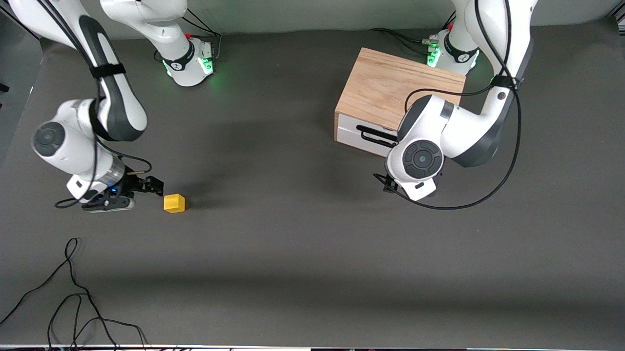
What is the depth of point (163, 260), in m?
1.025
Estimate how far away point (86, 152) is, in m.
0.660
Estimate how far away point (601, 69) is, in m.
1.214
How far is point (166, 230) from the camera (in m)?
1.061
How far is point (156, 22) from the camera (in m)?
1.037
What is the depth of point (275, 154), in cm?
114.9
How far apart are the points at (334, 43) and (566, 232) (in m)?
1.055
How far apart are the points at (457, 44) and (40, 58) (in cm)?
168.8
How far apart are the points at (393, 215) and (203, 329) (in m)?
0.689
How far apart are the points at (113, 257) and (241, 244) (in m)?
0.420
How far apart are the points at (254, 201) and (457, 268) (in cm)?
68.7
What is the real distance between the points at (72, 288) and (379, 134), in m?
1.082
